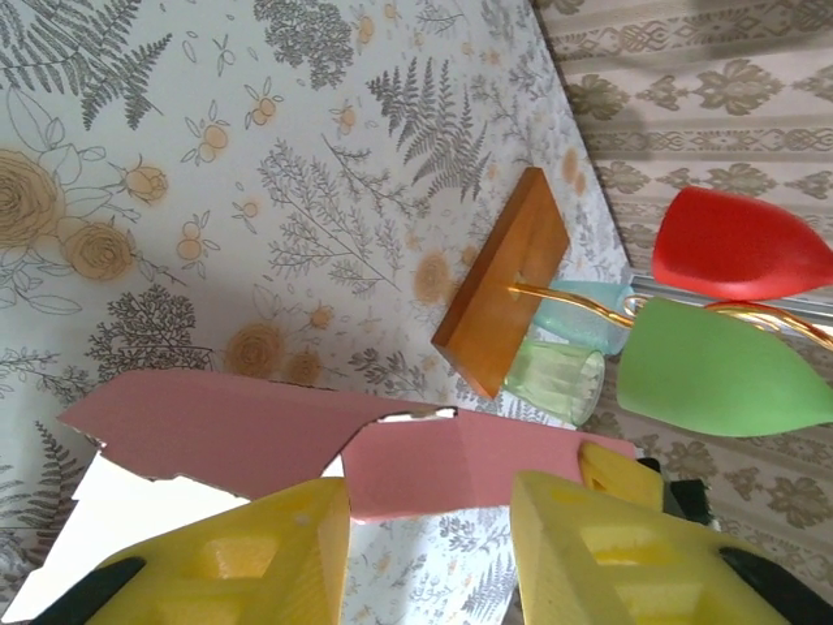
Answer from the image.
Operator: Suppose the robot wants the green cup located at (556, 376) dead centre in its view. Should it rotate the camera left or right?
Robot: right
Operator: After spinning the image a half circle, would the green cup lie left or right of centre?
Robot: left
